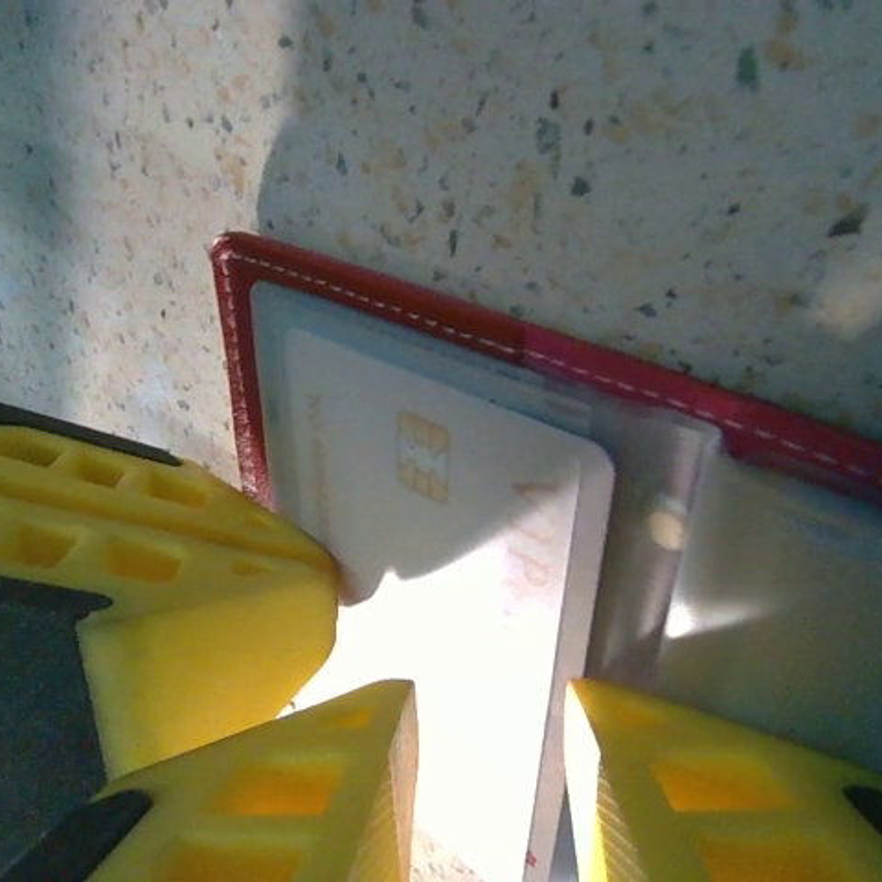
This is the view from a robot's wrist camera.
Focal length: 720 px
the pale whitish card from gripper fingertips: 27 mm
